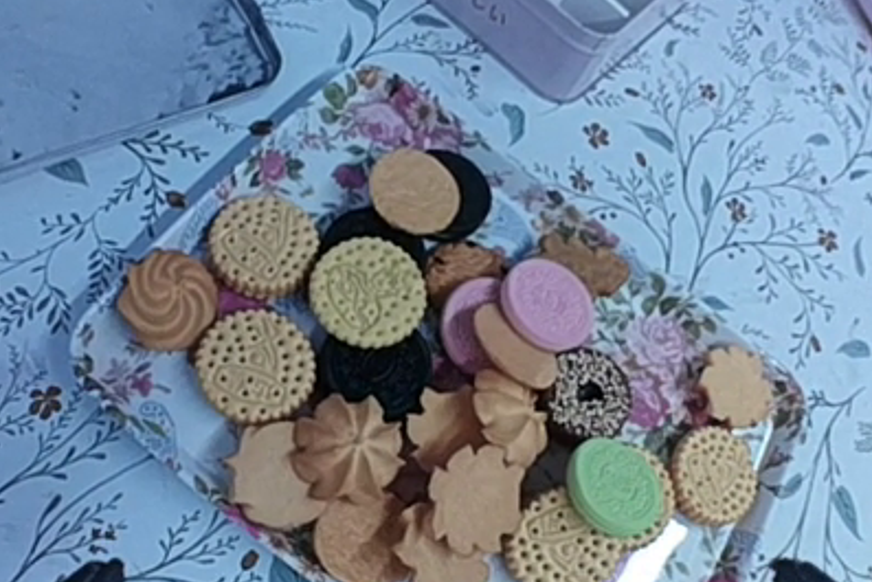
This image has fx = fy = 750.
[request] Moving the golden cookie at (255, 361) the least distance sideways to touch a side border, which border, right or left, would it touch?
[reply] Left.
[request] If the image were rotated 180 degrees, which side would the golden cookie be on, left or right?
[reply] Right.
